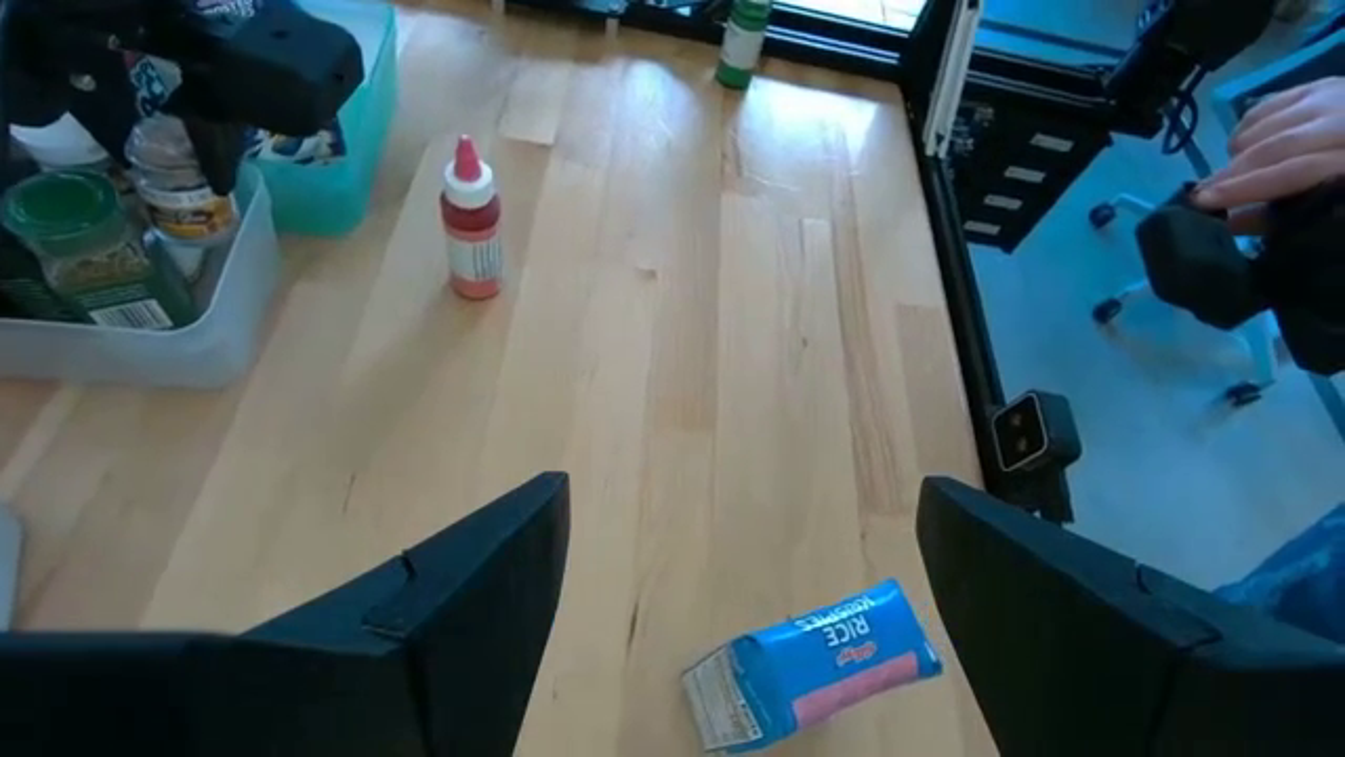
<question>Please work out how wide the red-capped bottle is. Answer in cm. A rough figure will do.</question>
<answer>3 cm</answer>
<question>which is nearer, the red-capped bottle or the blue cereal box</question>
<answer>The blue cereal box is in front.</answer>
